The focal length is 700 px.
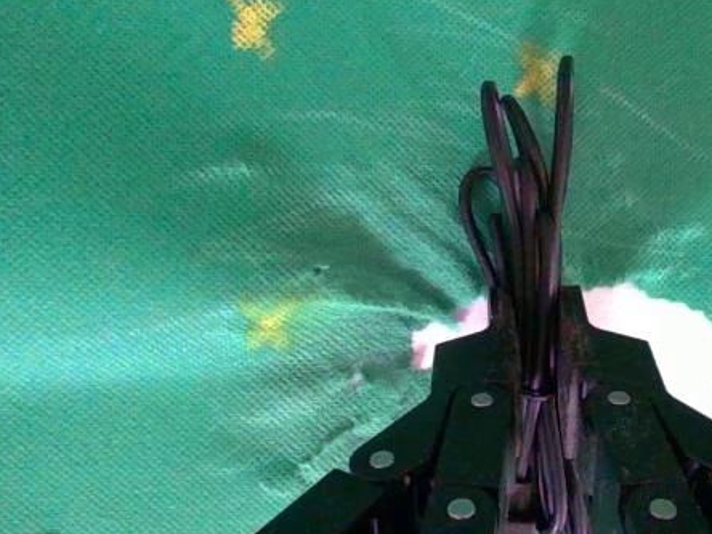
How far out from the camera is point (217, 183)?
0.172 metres

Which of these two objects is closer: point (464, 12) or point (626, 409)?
point (626, 409)

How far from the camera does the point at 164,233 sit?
172 millimetres

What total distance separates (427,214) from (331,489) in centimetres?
8.9

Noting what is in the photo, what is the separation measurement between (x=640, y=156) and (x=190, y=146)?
109 millimetres

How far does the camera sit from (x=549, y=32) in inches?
6.65

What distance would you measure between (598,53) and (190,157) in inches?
3.99

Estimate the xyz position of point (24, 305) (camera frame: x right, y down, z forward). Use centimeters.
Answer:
(-7.3, 0.9, 17.3)

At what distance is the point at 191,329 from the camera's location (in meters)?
0.173

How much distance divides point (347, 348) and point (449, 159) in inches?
2.06

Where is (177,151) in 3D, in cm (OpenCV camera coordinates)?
(-4.0, -2.6, 17.1)

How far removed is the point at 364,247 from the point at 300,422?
45 mm

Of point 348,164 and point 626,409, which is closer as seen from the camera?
point 626,409

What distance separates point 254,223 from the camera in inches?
6.76

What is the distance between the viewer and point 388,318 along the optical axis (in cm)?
17.2

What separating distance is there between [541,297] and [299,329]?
2.35 inches

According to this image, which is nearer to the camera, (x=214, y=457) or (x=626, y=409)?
(x=626, y=409)

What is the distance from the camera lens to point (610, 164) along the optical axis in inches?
6.68

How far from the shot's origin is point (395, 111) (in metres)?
0.170

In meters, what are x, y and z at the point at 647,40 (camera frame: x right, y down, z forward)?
(0.073, -0.057, 0.168)

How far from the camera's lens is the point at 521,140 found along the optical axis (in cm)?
15.8
